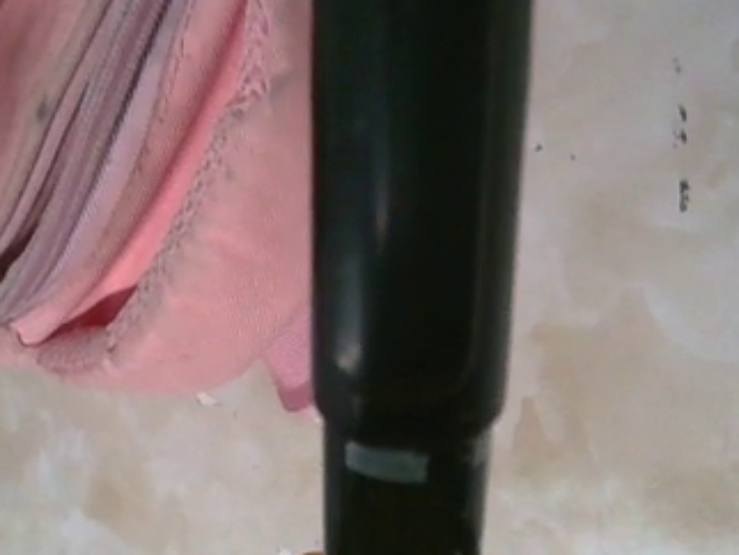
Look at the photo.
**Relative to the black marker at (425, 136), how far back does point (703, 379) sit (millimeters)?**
141 mm

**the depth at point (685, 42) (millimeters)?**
175 mm

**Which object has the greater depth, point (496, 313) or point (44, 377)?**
Point (44, 377)

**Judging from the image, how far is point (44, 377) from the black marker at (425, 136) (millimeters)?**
328 mm

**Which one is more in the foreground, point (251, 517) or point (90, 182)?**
Point (90, 182)

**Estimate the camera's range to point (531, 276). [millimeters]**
206 mm

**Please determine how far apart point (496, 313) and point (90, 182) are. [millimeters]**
184 mm

